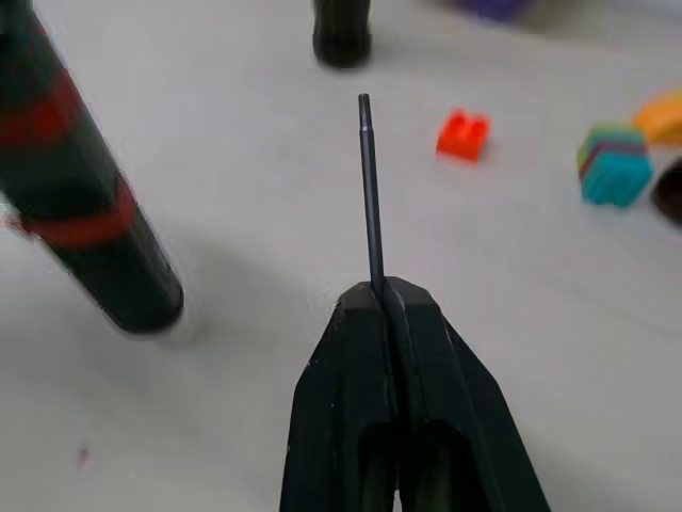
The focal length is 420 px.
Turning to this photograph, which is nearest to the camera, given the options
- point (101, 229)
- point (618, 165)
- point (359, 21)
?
point (101, 229)

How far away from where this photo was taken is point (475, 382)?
0.065 metres

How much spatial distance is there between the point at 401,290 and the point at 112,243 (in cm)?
13.2

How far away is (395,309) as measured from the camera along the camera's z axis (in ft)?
0.258

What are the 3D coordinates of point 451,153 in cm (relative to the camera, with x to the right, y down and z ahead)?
(8.8, -8.1, 32.0)

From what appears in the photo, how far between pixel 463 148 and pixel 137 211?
9.28 inches

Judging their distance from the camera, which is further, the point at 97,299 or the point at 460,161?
the point at 460,161

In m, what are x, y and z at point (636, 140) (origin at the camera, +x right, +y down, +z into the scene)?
(0.215, -0.085, 0.296)

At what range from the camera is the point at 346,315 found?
0.248 feet

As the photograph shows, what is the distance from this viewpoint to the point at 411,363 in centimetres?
6.5

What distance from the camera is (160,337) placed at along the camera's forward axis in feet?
0.762

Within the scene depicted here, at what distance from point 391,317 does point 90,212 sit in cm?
12.6

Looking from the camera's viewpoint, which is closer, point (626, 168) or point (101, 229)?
point (101, 229)

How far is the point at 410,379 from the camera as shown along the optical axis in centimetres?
6.3

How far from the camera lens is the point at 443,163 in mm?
318

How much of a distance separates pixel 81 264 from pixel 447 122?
26.7cm

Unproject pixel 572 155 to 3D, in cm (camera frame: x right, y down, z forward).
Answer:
(18.6, -8.2, 32.7)

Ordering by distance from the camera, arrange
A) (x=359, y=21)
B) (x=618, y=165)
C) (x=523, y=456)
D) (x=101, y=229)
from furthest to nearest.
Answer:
(x=359, y=21) → (x=618, y=165) → (x=101, y=229) → (x=523, y=456)

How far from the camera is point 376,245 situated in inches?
3.86

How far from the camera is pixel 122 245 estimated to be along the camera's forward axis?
170mm

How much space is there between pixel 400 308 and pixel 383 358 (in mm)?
13
